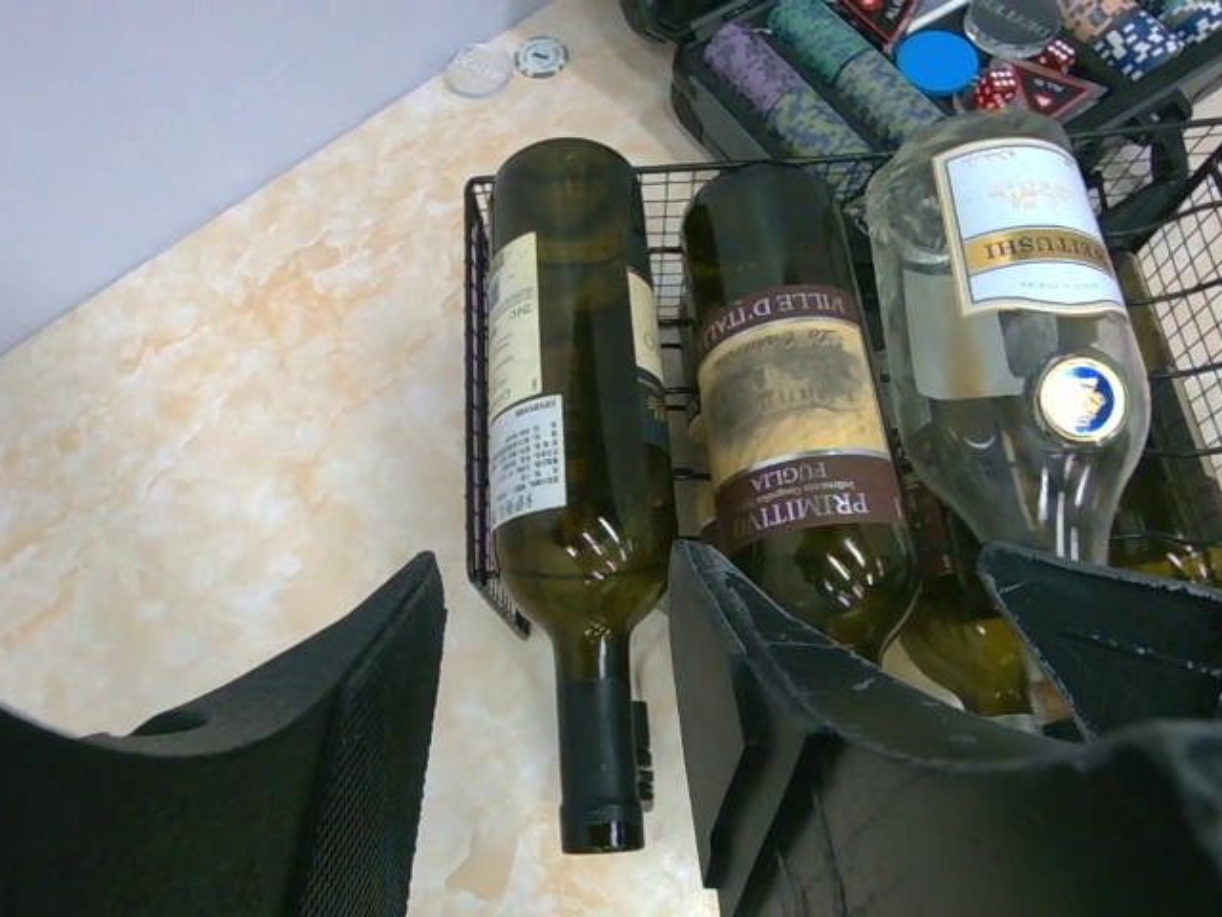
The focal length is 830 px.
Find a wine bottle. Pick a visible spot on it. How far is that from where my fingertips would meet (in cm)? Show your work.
Where the fingertips would meet: pixel (565, 566), depth ≈ 14.9 cm
Wine bottle: pixel (812, 533), depth ≈ 29.2 cm
Forward = object depth - fingertip depth = 29.2 - 14.9 = 14.3 cm
Right of the fingertips ≈ 8.8 cm
Down from the fingertips ≈ 0.7 cm
Distance = sqrt(forward^2 + right^2 + down^2) = sqrt(14.3^2 + 8.8^2 + 0.7^2) = 16.8 cm
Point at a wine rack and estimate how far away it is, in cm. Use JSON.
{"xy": [1201, 239], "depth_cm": 52.3}
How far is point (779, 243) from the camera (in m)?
0.341
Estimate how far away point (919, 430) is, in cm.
32.6
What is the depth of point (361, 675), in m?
0.087
